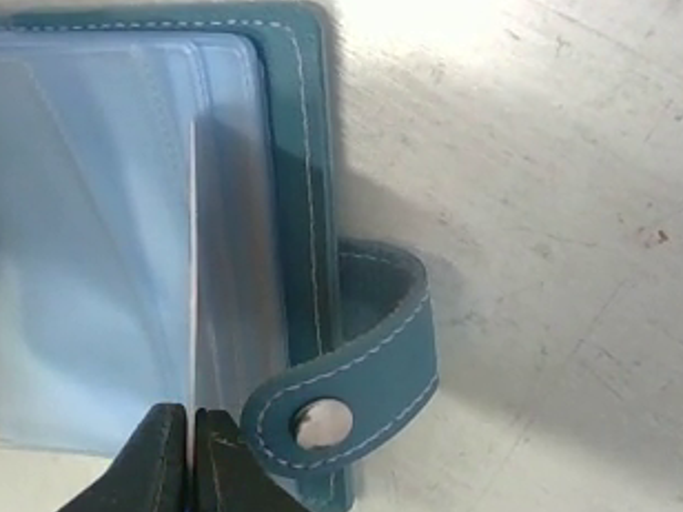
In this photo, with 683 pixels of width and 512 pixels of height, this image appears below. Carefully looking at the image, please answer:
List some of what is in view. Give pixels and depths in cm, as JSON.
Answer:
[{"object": "silver snap", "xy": [327, 422], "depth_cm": 13.4}, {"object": "teal-blue card holder", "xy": [291, 118], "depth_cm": 14.4}]

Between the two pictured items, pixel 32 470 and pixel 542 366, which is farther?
pixel 32 470

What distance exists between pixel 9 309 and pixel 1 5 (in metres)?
0.065

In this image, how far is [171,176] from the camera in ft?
0.507

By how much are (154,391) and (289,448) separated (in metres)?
0.059

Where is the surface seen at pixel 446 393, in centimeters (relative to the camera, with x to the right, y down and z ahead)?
(1.9, 2.5, 16.3)

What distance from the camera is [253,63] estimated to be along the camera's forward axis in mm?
139

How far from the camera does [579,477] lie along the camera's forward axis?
162mm

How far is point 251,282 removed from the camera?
0.517 ft

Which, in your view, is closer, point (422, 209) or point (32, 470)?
point (422, 209)

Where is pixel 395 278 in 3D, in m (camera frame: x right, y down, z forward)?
(0.009, 0.004, 0.151)

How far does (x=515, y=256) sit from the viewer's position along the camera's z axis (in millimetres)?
147

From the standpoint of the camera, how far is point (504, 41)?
132 millimetres

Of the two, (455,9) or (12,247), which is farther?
(12,247)

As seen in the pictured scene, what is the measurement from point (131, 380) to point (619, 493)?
0.322 ft

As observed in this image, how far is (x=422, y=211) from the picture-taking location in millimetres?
149

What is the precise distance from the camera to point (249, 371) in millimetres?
168

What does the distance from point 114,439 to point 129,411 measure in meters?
0.012
